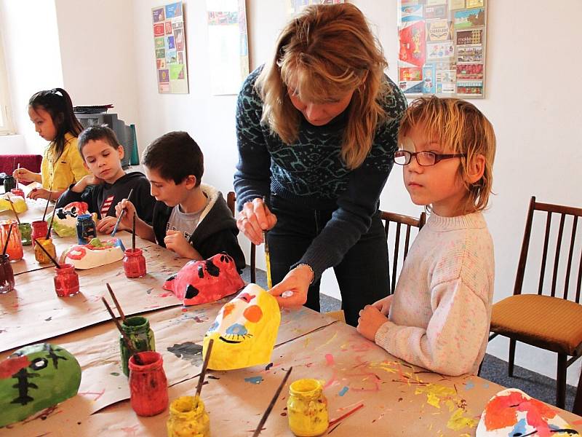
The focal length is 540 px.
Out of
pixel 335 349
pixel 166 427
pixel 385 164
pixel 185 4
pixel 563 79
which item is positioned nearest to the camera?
pixel 166 427

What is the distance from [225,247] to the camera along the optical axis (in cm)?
182

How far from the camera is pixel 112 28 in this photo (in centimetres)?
455

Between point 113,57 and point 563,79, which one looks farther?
point 113,57

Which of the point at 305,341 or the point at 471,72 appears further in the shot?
the point at 471,72

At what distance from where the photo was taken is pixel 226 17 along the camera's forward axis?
3.73 meters

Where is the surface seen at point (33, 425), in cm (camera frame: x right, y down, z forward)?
(-45, 36, 94)

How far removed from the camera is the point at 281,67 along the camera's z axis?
1210 mm

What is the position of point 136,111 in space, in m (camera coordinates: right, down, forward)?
(-1.37, -0.95, 4.82)

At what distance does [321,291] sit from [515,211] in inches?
56.2

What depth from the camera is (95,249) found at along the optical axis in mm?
1755

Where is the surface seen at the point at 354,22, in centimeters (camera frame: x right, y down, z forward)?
(14, -42, 117)

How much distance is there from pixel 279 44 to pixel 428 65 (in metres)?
1.54

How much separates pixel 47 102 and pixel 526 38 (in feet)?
7.94

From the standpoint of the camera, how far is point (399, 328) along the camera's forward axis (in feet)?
3.76

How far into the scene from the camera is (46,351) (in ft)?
3.38

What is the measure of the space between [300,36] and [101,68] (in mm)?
3854

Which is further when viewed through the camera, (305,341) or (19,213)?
(19,213)

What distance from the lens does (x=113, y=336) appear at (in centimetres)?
125

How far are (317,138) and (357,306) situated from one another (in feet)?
1.81

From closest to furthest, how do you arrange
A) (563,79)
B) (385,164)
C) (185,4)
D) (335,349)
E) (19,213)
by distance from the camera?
(335,349)
(385,164)
(563,79)
(19,213)
(185,4)

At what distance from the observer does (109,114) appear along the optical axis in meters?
3.93

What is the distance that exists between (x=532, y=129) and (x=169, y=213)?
1557 millimetres
